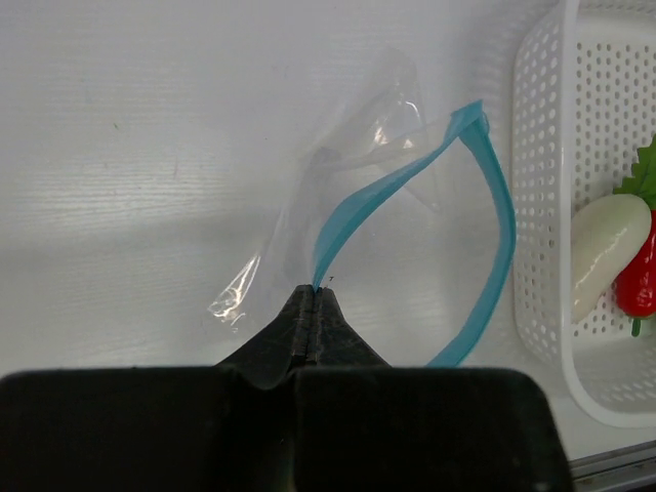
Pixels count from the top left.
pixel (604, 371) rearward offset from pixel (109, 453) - 32.4 centimetres
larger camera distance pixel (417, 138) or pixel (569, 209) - pixel (417, 138)
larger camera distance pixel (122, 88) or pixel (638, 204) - pixel (638, 204)
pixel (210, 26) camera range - 28.6 centimetres
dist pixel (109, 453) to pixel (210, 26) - 31.9 centimetres
